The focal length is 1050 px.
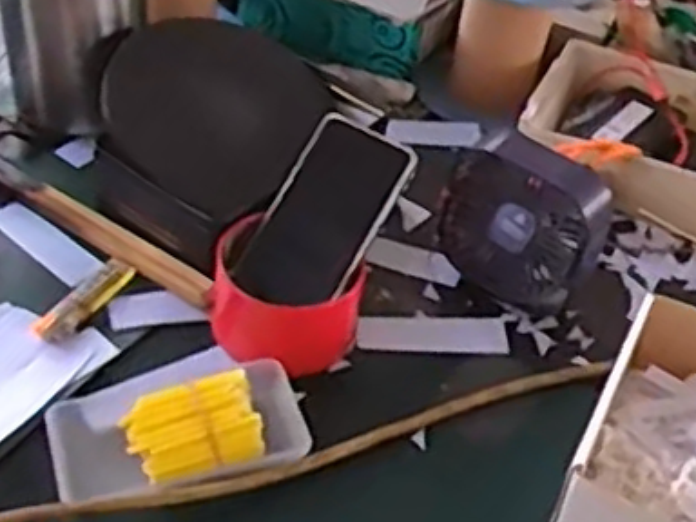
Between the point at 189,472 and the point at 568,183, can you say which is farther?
the point at 568,183

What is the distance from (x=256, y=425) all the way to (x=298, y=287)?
0.348 ft

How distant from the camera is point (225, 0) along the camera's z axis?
1086 mm

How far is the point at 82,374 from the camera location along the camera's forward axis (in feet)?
2.369

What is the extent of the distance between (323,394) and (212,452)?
0.109 meters

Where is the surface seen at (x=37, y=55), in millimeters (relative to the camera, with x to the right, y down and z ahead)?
(-274, -181, 915)

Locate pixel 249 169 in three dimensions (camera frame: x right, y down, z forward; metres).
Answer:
(-0.084, -0.078, 0.890)

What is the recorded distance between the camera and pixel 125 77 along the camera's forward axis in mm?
846

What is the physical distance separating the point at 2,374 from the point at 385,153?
12.03 inches

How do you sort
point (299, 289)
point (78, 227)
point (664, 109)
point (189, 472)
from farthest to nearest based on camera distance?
point (664, 109)
point (78, 227)
point (299, 289)
point (189, 472)

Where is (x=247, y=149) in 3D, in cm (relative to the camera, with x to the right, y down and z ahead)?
(-8.5, -9.5, 88.4)

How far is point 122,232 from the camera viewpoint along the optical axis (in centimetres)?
84.7

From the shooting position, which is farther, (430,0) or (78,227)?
(430,0)

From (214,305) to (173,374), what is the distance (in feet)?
0.198

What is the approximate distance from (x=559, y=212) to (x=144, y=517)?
36.9cm

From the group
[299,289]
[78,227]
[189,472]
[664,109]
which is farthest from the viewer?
[664,109]

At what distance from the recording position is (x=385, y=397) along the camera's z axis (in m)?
0.755

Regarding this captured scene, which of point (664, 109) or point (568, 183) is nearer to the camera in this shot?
point (568, 183)

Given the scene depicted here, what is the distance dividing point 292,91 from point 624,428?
400mm

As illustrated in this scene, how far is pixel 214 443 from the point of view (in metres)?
0.667

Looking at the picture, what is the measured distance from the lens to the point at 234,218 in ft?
2.484

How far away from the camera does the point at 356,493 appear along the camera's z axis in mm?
675

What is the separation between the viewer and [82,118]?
919mm
